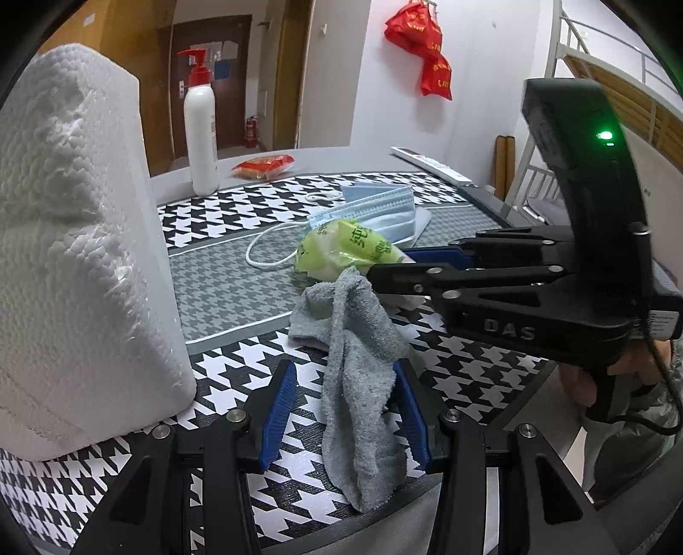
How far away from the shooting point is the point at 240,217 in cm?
25.3

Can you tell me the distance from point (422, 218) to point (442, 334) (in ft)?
0.496

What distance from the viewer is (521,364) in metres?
0.160

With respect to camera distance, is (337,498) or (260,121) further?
(260,121)

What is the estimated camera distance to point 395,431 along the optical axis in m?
0.123

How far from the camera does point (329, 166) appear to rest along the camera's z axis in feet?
1.275

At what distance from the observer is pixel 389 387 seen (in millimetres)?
109

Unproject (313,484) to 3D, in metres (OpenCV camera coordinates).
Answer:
(-0.014, 0.088, 0.100)

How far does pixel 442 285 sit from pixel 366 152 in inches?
18.56

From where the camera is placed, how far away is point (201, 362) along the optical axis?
5.42 inches

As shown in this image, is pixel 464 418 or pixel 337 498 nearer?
pixel 464 418

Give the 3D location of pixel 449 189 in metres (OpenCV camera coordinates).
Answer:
(0.179, -0.181, 0.392)

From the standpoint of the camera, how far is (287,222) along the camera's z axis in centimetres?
25.4

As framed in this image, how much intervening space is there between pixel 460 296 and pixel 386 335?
4.4 cm

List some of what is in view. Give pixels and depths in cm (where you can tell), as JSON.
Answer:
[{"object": "grey sock", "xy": [359, 367], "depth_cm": 11.6}, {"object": "red hanging", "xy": [427, 56]}]

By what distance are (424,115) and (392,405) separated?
5.421ft

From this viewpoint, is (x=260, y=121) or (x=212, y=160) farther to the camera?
(x=260, y=121)

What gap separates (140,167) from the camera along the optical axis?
0.112 metres
